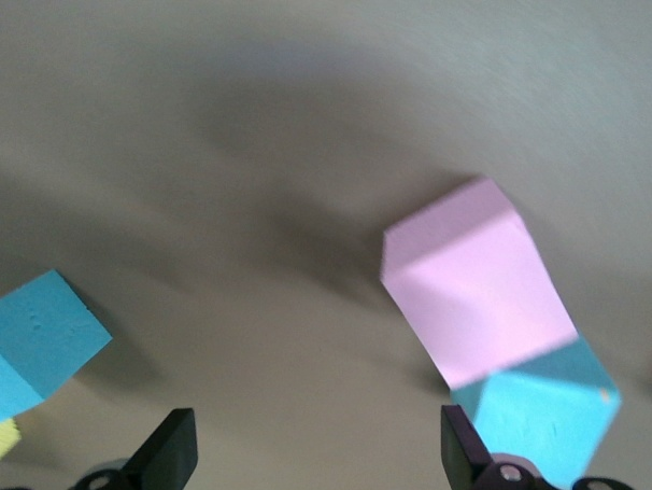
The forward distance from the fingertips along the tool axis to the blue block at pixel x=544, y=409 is 2.2 cm.
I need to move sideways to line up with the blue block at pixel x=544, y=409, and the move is 10.1 cm right.
